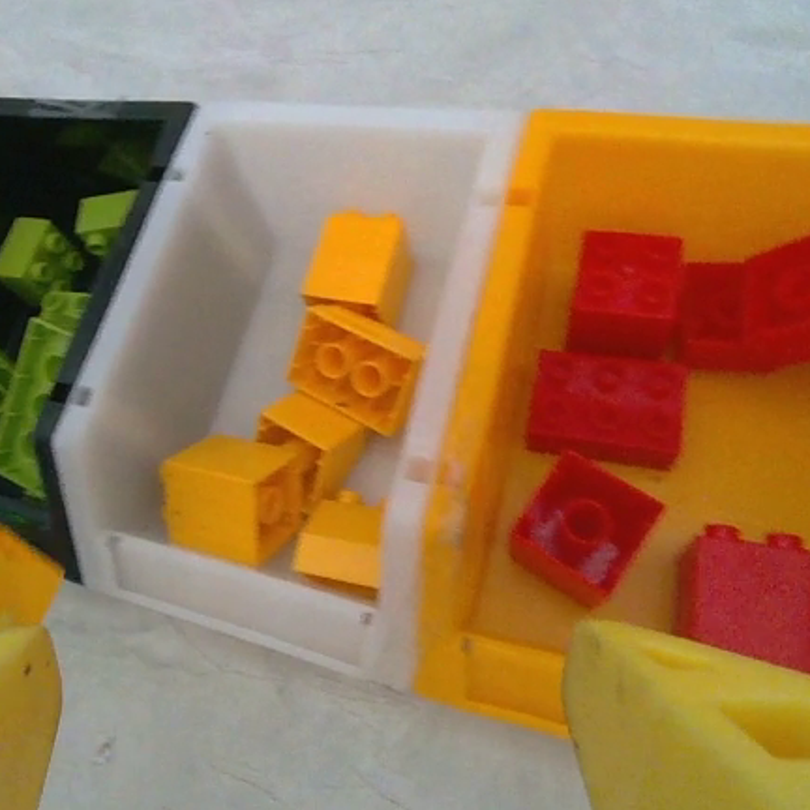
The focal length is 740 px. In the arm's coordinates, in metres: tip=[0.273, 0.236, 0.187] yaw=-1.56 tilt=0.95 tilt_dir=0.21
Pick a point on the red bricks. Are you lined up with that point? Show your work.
Red bricks: at (606, 402)
Where the gripper would land, going straight down: (450, 719)
Gap right in the image ≈ 0.063 m
Gap up in the image ≈ 0.093 m
Image right, in the arm's axes = (cos(yaw), sin(yaw)) = (cos(-1.56), sin(-1.56)) = (0.011, -1.000)
Image up, in the arm's axes = (-sin(yaw), cos(yaw)) = (1.000, 0.011)
Move = gap right × image right + gap up × image up = 0.063 × (0.011, -1.000) + 0.093 × (1.000, 0.011) = (0.094, -0.062) m
Target = tip + move = (0.273, 0.236) + (0.094, -0.062) = (0.367, 0.174) m
Length of the move = √(0.094² + (-0.062)²) = 0.113 m
Lined up (within 0.02 m)? 0.113 ≥ 0.02, so no
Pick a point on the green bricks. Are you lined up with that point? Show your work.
Green bricks: at (34, 255)
Where the gripper would land, going straight down: (450, 719)
Gap right in the image ≈ -0.165 m
Gap up in the image ≈ 0.196 m
Image right, in the arm's axes = (cos(yaw), sin(yaw)) = (cos(-1.56), sin(-1.56)) = (0.011, -1.000)
Image up, in the arm's axes = (-sin(yaw), cos(yaw)) = (1.000, 0.011)
Move = gap right × image right + gap up × image up = -0.165 × (0.011, -1.000) + 0.196 × (1.000, 0.011) = (0.194, 0.167) m
Target = tip + move = (0.273, 0.236) + (0.194, 0.167) = (0.467, 0.403) m
Length of the move = √(0.194² + 0.167²) = 0.256 m
Lined up (within 0.02 m)? 0.256 ≥ 0.02, so no
